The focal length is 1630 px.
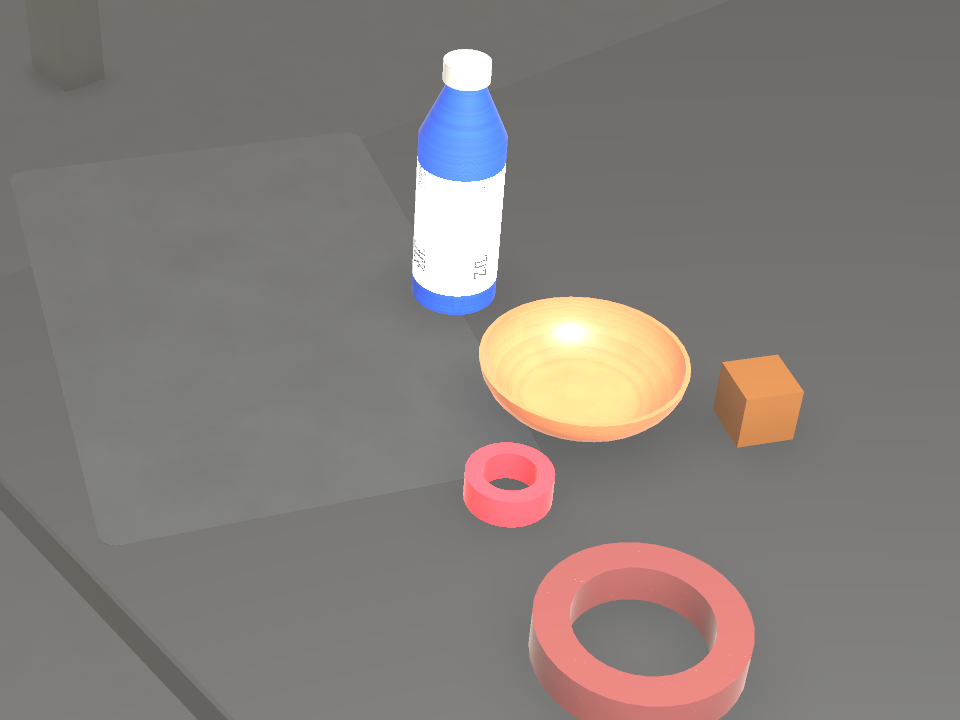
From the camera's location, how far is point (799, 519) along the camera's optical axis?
3.093ft

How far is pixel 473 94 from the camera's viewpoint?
3.280 ft

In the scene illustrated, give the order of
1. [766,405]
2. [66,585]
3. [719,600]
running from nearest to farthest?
[719,600]
[766,405]
[66,585]

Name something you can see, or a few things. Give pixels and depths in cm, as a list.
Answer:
- block (758, 400): 97.1 cm

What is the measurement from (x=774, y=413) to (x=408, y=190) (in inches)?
13.96

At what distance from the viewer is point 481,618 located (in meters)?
0.866

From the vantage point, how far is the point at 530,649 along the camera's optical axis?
0.843m

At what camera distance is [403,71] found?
2.872 meters

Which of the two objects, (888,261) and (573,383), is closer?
(573,383)

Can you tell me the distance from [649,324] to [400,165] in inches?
11.29

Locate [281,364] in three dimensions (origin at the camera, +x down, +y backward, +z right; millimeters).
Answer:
(3, -1027, -125)

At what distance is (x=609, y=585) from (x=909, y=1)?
0.856 m

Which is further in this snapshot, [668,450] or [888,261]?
[888,261]

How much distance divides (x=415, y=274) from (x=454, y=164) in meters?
0.099

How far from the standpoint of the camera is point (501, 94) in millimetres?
1327

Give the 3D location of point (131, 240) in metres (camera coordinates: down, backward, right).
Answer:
(-0.082, -1.127, -0.241)

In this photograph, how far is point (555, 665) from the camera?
811 mm

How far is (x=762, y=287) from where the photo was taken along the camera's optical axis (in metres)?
1.129
